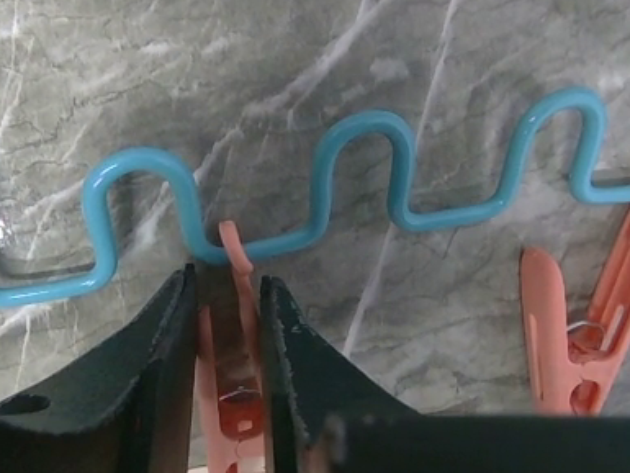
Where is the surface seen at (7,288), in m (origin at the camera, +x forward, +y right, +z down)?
(0.136, -0.068, 0.012)

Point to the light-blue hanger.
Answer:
[146,154]

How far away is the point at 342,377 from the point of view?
0.088m

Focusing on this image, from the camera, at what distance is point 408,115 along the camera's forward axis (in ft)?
0.496

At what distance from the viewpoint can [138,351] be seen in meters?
0.094

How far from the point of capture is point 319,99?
14.4 cm

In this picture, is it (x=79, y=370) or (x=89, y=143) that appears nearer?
(x=79, y=370)

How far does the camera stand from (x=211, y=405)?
159 millimetres

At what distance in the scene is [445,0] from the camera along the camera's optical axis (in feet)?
0.470

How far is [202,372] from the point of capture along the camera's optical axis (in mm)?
157

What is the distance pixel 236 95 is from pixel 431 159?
0.050m

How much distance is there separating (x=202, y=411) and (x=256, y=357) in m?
0.019

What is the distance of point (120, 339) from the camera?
9.9cm

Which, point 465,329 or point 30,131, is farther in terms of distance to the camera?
point 465,329

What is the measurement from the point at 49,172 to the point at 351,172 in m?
0.068

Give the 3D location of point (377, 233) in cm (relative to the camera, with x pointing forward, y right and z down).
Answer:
(16.1, 1.5, -0.1)

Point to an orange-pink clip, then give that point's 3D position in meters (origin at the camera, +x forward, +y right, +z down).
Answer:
(238, 416), at (0.165, -0.020, 0.046)

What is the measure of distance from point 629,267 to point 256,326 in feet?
0.331

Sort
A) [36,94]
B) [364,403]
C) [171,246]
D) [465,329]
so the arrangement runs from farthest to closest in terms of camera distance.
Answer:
[465,329] → [171,246] → [36,94] → [364,403]
